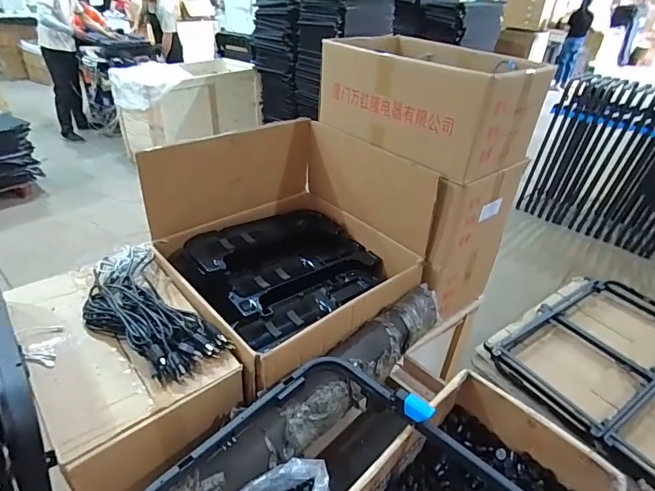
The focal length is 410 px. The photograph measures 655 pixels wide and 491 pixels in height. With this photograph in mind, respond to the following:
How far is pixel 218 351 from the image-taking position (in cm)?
85.8

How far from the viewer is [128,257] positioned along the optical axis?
108.9 centimetres

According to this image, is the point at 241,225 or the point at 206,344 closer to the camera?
the point at 206,344

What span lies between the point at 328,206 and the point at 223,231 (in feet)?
1.290

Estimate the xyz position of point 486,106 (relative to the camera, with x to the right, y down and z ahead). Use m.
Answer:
(0.357, -0.312, 0.925)

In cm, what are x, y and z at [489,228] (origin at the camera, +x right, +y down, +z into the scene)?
(49.9, -5.1, 127.1)

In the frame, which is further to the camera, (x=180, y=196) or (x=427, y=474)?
(x=180, y=196)

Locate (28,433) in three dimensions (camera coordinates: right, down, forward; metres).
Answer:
(-0.463, 0.292, 0.640)

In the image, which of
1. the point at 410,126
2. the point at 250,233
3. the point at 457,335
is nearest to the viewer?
the point at 410,126

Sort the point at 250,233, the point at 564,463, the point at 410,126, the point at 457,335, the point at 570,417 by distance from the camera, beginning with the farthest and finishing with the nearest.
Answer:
1. the point at 570,417
2. the point at 457,335
3. the point at 250,233
4. the point at 410,126
5. the point at 564,463

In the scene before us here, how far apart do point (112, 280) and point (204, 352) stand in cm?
36.4

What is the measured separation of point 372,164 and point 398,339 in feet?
1.674

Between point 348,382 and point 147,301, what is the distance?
490 mm

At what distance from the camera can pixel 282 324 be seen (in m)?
1.071

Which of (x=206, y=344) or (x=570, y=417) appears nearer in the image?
(x=206, y=344)

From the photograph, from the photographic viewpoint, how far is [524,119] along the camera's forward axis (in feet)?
3.572

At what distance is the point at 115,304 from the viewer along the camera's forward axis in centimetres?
94.2

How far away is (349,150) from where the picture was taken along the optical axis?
4.144ft

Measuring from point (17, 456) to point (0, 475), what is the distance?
0.029 m

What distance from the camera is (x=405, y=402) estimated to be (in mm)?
791

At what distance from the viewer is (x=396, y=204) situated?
1190 millimetres

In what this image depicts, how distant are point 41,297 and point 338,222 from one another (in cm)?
85.6

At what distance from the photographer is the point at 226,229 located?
122.1 centimetres
